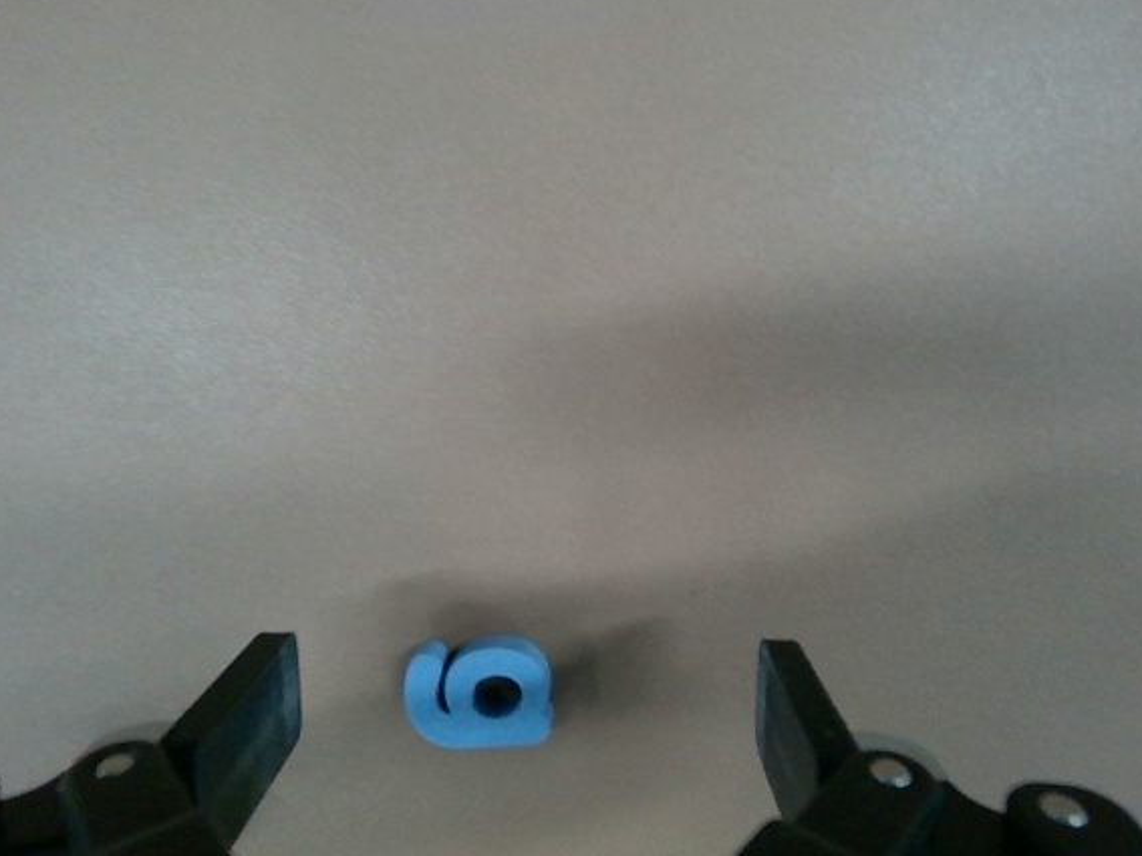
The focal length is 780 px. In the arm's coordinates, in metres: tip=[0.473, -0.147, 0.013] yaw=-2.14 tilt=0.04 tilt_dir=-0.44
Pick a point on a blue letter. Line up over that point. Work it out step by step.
Blue letter: at (478, 695)
Spot straight below the gripper: (533, 651)
Gap right in the picture ≈ -0.013 m
Gap up in the picture ≈ -0.011 m
Picture right, in the arm's axes = (cos(yaw), sin(yaw)) = (cos(-2.14), sin(-2.14)) = (-0.539, -0.842)
Picture up, in the arm's axes = (-sin(yaw), cos(yaw)) = (0.842, -0.539)
Move = gap right * picture right + gap up * picture up = -0.013 * (-0.539, -0.842) + (-0.011) * (0.842, -0.539) = (-0.002, 0.017) m
Target = tip + move = (0.473, -0.147) + (-0.002, 0.017) = (0.471, -0.130) m
Distance to move = sqrt((-0.002)^2 + 0.017^2) = 0.017 m
Lined up already (within 0.02 m)? 0.017 < 0.02, so yes
